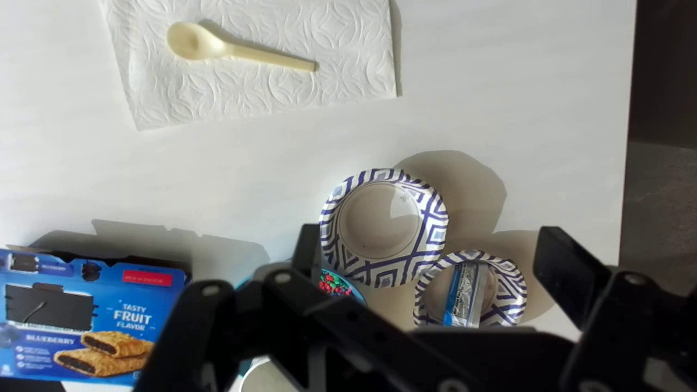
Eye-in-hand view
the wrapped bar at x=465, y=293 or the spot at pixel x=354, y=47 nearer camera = the spot at pixel x=354, y=47
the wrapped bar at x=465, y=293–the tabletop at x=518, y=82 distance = 26.2 centimetres
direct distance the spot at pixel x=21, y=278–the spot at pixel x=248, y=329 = 45.3 centimetres
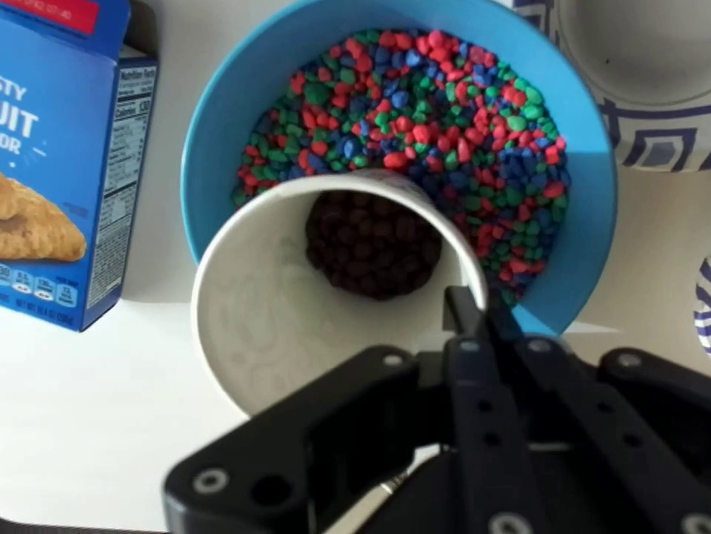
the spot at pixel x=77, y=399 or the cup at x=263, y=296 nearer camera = the cup at x=263, y=296
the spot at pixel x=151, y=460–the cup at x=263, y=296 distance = 24.0 centimetres
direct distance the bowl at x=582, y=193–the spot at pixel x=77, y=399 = 33.3 centimetres
